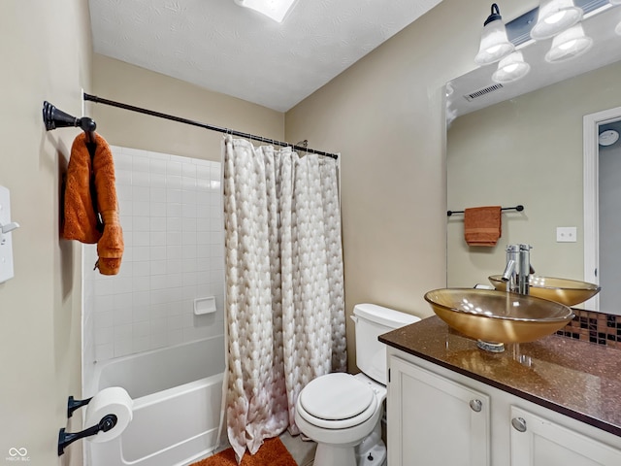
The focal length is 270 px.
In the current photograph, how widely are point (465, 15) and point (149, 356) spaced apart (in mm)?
3033

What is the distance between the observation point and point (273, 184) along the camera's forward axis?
1.79 m

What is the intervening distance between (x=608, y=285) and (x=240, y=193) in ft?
5.66

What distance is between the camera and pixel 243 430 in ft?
5.23

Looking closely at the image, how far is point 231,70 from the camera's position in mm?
2064

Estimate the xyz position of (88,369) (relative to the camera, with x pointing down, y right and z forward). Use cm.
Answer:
(82, -133, 160)

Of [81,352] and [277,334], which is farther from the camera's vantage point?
[277,334]

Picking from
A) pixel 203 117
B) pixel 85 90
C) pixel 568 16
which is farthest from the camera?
pixel 203 117

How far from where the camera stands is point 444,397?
0.88 metres

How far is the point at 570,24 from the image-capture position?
41.9 inches

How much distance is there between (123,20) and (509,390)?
8.29 feet

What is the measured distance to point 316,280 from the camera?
1928mm

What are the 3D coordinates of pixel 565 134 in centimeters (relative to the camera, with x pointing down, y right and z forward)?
(-40, 103, 109)

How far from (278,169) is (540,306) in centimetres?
155

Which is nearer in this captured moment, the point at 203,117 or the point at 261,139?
the point at 261,139

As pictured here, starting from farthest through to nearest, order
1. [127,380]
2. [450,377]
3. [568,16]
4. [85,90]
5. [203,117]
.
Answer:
1. [203,117]
2. [127,380]
3. [85,90]
4. [568,16]
5. [450,377]

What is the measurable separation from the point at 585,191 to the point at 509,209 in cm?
25

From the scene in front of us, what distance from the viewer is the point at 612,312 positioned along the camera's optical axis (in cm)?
99

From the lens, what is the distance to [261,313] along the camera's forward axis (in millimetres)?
1694

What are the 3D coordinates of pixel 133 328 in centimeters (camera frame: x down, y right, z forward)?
(74, -136, 206)

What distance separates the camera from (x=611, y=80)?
99 centimetres

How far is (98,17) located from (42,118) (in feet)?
5.31

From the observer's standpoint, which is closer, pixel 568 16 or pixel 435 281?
pixel 568 16
